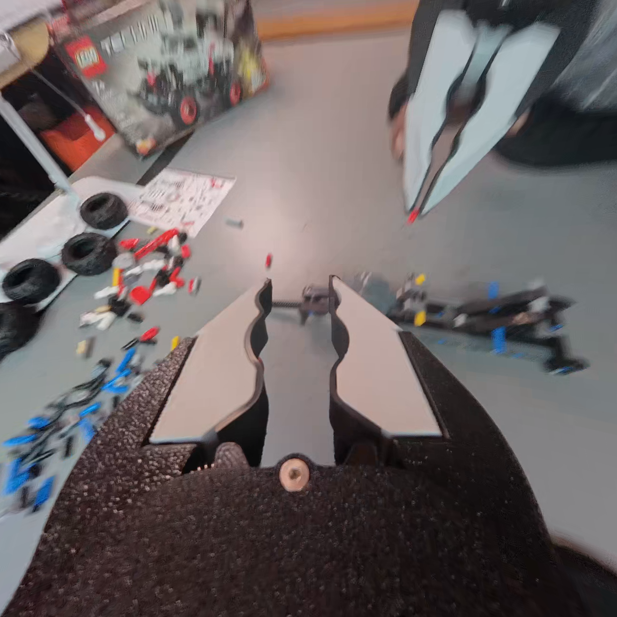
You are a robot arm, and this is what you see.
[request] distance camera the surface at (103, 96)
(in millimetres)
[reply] Seen from the camera, the surface at (103, 96) lies at a depth of 347mm.
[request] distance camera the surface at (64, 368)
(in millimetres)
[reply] Seen from the camera, the surface at (64, 368) lies at a depth of 255mm.
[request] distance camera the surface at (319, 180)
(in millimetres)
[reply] Seen from the camera, the surface at (319, 180) lies at a depth of 331mm.
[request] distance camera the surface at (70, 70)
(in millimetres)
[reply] Seen from the camera, the surface at (70, 70) lies at a depth of 322mm.
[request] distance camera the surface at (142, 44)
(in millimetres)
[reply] Seen from the camera, the surface at (142, 44) lies at a depth of 340mm.
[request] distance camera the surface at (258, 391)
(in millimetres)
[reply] Seen from the camera, the surface at (258, 391) lies at a depth of 73mm.
